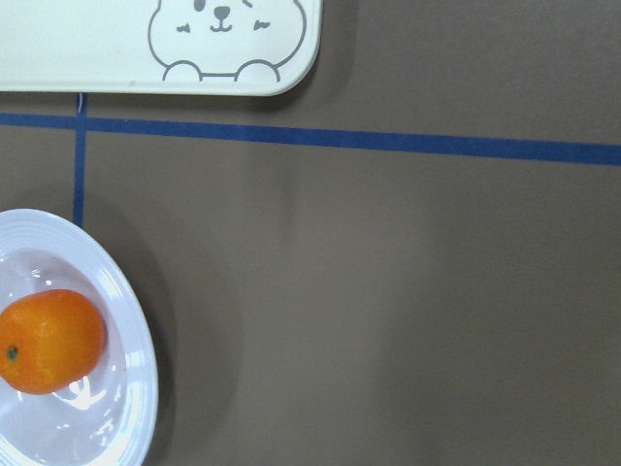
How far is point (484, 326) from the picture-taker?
9.68 inches

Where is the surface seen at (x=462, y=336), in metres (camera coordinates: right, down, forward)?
(0.084, 0.058, 0.250)

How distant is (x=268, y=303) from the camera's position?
293 millimetres

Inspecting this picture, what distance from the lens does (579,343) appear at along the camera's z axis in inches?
9.04

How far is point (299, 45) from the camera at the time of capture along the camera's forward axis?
26.9 centimetres

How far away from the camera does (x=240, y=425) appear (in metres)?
0.308

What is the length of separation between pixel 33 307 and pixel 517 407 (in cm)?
30.9

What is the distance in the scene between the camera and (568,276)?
9.02 inches

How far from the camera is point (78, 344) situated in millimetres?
307

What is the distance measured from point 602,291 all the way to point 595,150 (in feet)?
0.230

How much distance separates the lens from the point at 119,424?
1.010ft

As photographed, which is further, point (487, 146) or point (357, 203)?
point (357, 203)

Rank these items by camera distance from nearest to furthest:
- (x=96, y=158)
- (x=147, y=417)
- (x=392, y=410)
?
(x=392, y=410) → (x=147, y=417) → (x=96, y=158)

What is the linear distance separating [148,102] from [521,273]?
0.263 m

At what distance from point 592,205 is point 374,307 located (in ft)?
0.413

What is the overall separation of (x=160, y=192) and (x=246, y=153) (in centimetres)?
7.4

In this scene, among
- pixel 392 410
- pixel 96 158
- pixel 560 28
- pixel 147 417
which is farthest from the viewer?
pixel 96 158

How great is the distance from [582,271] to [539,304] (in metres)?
0.026

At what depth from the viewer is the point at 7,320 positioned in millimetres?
301

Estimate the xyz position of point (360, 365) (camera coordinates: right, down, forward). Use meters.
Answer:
(0.030, 0.082, 0.273)

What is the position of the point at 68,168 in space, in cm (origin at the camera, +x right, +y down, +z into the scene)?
(-18.8, -4.9, 34.7)

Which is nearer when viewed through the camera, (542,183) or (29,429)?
(542,183)

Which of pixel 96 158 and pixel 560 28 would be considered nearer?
pixel 560 28
